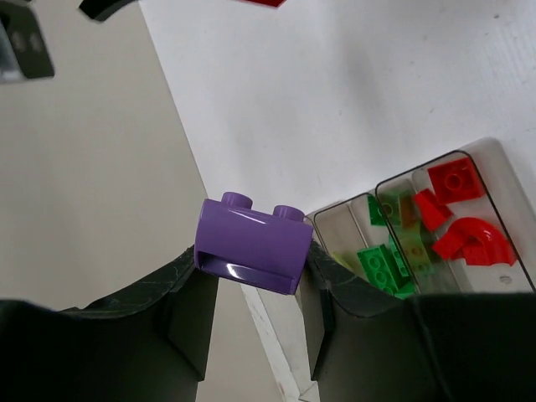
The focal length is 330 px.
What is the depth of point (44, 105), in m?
0.476
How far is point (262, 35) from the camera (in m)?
0.390
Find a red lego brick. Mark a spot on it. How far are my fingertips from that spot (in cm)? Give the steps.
Where the fingertips would meet: at (257, 241), depth ≈ 14.9 cm
Red lego brick: at (456, 183), depth ≈ 25.4 cm
Forward = object depth − fingertip depth = 25.4 − 14.9 = 10.5 cm
Right of the fingertips ≈ 15.1 cm
Down from the fingertips ≈ -3.3 cm
Total distance = √(forward² + right² + down²) = √(10.5² + 15.1² + (-3.3)²) = 18.7 cm
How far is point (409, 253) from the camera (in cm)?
29.6
